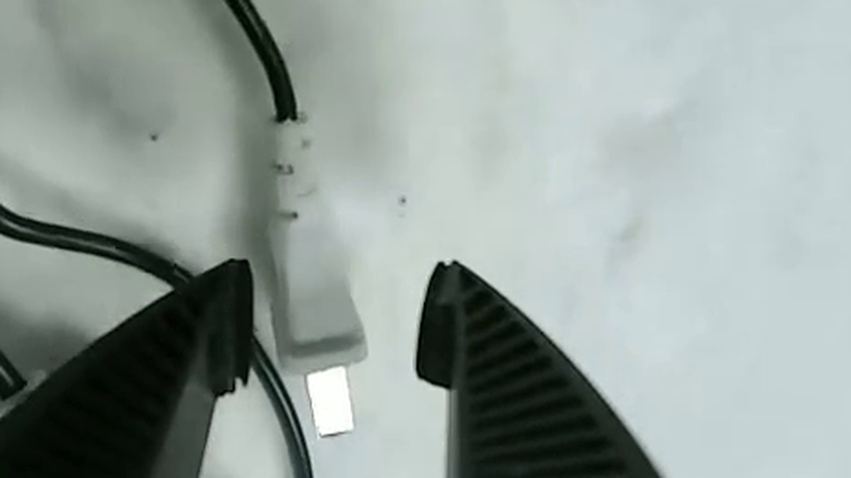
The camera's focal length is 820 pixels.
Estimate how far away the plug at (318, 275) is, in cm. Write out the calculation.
Real size ~ 1.3 cm
Edge pixels: (275, 286), (346, 269)
Size in pixels = sqrt((346 - 275)**2 + (286 - 269)**2) = 73 px
Distance from the camera = focal length * real size / size in pixels = 820 * 1.3 / 73 = 14.6 cm
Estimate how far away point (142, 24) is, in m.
0.125
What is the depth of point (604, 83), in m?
0.129
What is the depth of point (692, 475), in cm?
16.4
